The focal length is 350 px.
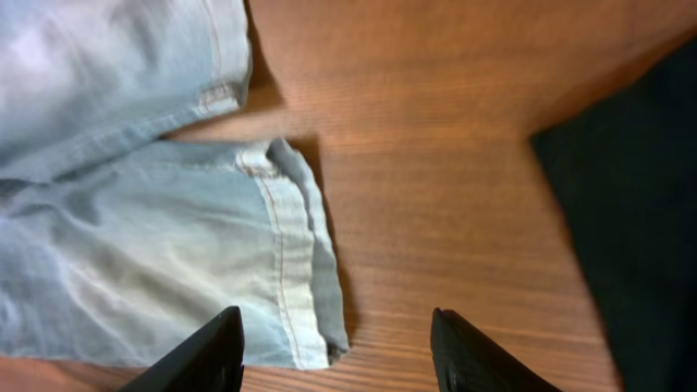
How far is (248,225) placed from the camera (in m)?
0.287

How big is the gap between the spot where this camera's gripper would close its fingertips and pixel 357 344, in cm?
19.7

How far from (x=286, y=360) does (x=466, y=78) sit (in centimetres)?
25.8

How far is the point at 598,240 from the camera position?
7.77 inches

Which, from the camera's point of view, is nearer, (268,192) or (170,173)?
(268,192)

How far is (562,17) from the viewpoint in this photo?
0.187 meters

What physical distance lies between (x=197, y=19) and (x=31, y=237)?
34.0cm

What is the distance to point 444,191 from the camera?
0.744ft

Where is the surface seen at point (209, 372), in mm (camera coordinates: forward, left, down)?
(70, 27, 36)

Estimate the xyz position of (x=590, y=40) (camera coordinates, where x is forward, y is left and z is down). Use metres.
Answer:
(0.184, -0.129, -0.081)

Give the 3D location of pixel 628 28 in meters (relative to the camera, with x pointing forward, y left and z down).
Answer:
(0.178, -0.144, -0.084)

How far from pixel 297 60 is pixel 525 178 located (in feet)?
0.546

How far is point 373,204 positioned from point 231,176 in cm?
11.9

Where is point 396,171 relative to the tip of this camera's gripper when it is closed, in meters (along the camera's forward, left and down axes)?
(0.140, -0.035, -0.050)

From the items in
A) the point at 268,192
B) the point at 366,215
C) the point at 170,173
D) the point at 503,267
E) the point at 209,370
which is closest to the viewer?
the point at 209,370

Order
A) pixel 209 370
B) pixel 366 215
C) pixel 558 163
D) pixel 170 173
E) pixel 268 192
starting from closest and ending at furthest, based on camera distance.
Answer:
pixel 209 370 → pixel 558 163 → pixel 366 215 → pixel 268 192 → pixel 170 173

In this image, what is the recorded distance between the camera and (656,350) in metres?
0.199

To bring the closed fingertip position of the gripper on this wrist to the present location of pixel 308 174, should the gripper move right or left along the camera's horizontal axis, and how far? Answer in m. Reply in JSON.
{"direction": "left", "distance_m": 0.026}

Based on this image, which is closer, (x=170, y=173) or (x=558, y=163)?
(x=558, y=163)

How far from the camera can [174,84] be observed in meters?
0.283

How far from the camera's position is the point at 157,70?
11.12 inches

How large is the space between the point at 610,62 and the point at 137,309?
0.435m

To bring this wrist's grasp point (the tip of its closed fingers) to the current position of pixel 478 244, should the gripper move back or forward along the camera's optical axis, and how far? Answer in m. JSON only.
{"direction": "forward", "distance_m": 0.131}

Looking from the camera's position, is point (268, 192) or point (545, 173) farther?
point (268, 192)

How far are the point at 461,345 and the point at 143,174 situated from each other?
32.4cm

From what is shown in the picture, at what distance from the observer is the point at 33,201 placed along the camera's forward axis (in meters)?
0.386

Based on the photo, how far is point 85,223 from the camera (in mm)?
362
